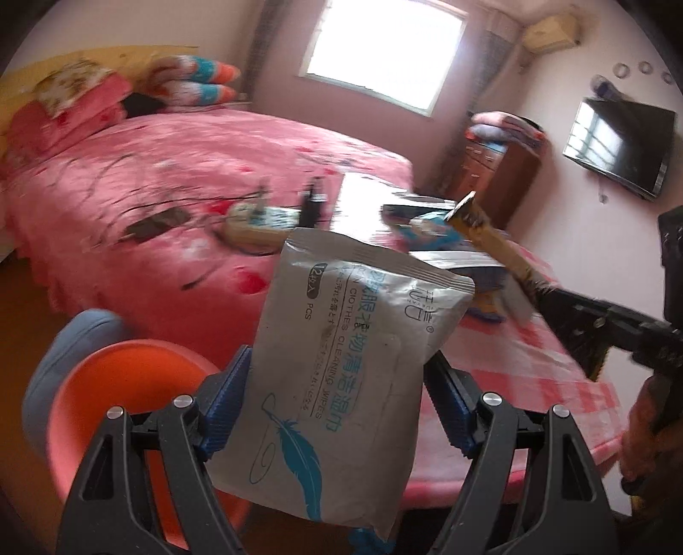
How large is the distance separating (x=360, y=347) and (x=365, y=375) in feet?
0.034

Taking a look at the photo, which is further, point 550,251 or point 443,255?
point 550,251

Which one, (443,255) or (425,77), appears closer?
(443,255)

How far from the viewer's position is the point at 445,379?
0.272 ft

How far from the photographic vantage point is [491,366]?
0.229 meters

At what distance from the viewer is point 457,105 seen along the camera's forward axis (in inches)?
79.44

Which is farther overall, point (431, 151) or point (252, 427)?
point (431, 151)

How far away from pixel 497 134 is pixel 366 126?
1.467m

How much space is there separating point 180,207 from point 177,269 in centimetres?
20.9

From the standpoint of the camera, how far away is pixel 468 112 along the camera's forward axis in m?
1.984

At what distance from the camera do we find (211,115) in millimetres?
1311

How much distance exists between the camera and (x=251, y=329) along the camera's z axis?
0.298m

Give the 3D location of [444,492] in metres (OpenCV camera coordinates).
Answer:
(0.071, 0.142, 0.121)

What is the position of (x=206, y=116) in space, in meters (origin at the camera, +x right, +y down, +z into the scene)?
(-0.820, -1.016, 1.249)

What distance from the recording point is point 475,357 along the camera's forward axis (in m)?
0.233

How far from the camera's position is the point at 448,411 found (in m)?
0.078

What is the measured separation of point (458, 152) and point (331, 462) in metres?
2.833

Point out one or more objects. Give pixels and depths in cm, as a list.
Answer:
- orange plastic stool (135, 377): 21.4 cm
